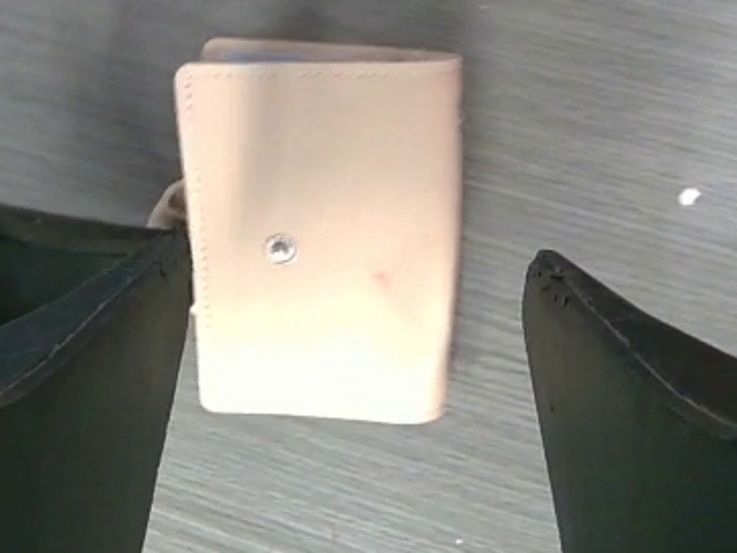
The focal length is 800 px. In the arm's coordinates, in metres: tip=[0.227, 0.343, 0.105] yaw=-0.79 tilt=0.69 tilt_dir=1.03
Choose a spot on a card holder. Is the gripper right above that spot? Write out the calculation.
Card holder: at (320, 148)
Spot straight below the gripper: (408, 185)
Error right in the picture: about -0.024 m
Error up in the picture: about 0.010 m
Picture right, in the arm's axes = (cos(yaw), sin(yaw)) = (cos(-0.79), sin(-0.79)) = (0.704, -0.710)
Picture up, in the arm's axes = (-sin(yaw), cos(yaw)) = (0.710, 0.704)
Move = error right * picture right + error up * picture up = -0.024 * (0.704, -0.710) + 0.010 * (0.710, 0.704) = (-0.010, 0.024) m
Goal = tip + move = (0.227, 0.343) + (-0.010, 0.024) = (0.217, 0.367) m
Length of the move = sqrt((-0.010)^2 + 0.024^2) = 0.026 m
Lined up (within 0.02 m)? 0.026 >= 0.02, so no
